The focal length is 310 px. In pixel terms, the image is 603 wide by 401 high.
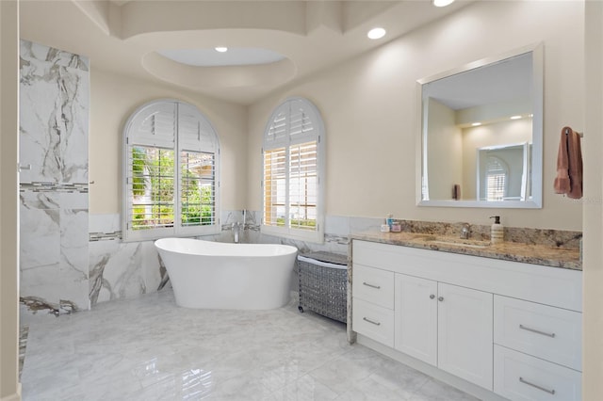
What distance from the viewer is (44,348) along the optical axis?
2457 millimetres

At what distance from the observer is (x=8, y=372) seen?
4.10 ft

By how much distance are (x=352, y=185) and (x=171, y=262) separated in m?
2.13

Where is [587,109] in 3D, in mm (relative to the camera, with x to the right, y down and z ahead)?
(1105, -351, 1202)

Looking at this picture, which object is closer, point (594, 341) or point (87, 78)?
point (594, 341)

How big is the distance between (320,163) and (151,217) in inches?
87.3

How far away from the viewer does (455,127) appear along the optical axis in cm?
244

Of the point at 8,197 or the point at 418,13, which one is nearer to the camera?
the point at 8,197

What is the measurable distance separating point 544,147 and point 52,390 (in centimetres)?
347

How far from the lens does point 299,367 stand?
2.21 m

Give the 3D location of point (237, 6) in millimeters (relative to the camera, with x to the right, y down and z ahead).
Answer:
(-555, -1698, 2715)

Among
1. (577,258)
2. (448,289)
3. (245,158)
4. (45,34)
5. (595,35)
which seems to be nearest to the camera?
(595,35)

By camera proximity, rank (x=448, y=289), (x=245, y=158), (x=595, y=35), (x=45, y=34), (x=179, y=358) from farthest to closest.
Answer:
(x=245, y=158) → (x=45, y=34) → (x=179, y=358) → (x=448, y=289) → (x=595, y=35)

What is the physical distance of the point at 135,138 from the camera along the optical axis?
3789 mm

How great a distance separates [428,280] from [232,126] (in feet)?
11.9

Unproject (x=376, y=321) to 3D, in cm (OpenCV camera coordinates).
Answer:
(57, 92, 236)

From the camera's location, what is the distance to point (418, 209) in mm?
2670

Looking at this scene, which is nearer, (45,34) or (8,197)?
(8,197)

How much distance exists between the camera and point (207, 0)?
2.72 m

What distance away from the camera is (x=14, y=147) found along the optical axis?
50.1 inches

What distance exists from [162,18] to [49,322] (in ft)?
9.97

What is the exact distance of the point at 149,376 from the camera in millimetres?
2090

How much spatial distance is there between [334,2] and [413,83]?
0.97 meters
